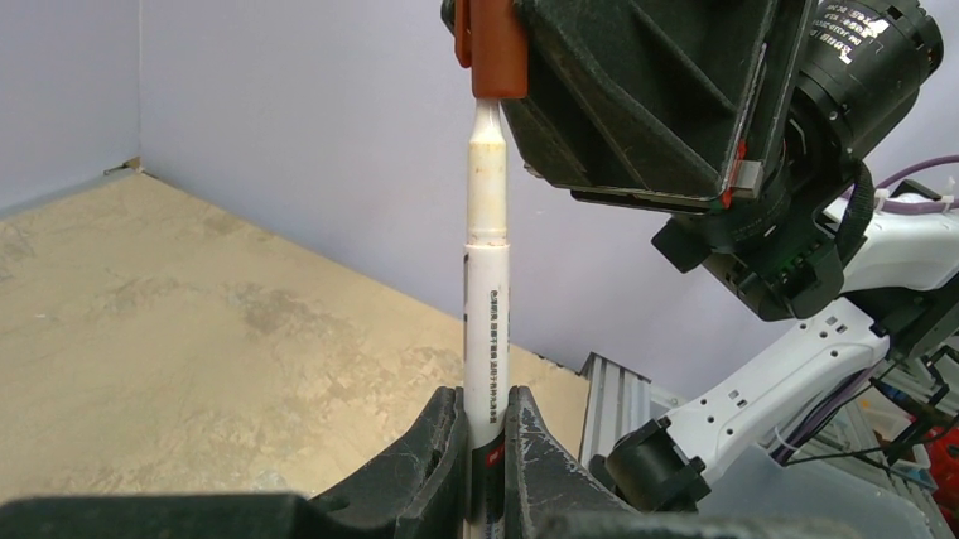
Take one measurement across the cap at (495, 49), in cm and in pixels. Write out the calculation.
Actual size ≈ 1.5 cm
Edge pixels: (456, 51), (527, 49)
Size in pixels = √((527 - 456)² + (51 - 49)²) = 71 px
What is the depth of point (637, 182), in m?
0.151
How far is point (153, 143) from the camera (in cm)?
78.3
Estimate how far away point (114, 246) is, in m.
0.627
